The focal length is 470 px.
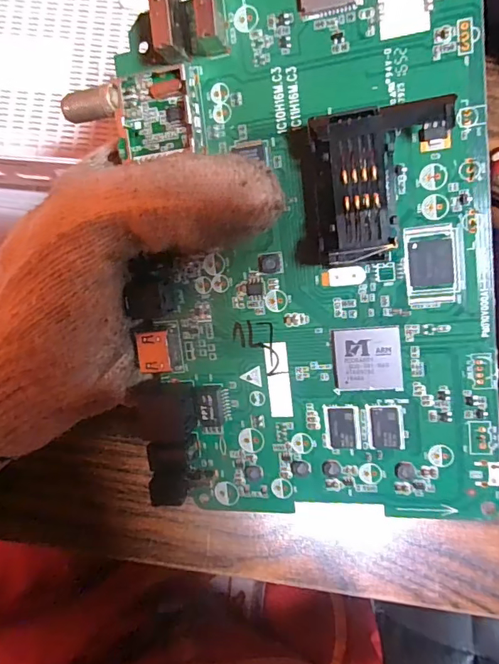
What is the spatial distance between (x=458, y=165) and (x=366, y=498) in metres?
0.10

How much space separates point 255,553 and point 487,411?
0.480ft

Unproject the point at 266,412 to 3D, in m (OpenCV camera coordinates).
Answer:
(0.005, 0.027, 0.157)

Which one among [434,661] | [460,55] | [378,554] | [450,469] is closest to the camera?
[460,55]

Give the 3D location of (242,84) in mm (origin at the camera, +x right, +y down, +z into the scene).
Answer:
(-2, -74, 135)

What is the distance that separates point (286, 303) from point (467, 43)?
8.5 cm

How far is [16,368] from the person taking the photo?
0.14m

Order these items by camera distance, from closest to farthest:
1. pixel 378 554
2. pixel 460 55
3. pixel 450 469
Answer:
pixel 460 55 < pixel 450 469 < pixel 378 554

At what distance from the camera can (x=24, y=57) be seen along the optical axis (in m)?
0.21

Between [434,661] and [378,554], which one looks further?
[434,661]

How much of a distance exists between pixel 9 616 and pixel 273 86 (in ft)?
1.28

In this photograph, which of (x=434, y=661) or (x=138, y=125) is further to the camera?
(x=434, y=661)

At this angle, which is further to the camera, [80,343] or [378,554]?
[378,554]

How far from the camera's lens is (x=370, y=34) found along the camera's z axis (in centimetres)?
12.5

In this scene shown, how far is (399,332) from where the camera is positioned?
141mm

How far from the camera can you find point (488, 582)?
0.25m

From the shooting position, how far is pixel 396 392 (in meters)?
0.15

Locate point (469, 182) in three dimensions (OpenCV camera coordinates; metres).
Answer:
(0.060, -0.042, 0.128)

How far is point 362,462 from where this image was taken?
15.3cm

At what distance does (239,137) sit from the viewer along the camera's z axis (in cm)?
13.9

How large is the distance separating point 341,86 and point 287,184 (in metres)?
0.03

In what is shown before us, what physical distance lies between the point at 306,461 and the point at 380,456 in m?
0.02

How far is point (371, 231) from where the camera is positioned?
125 millimetres
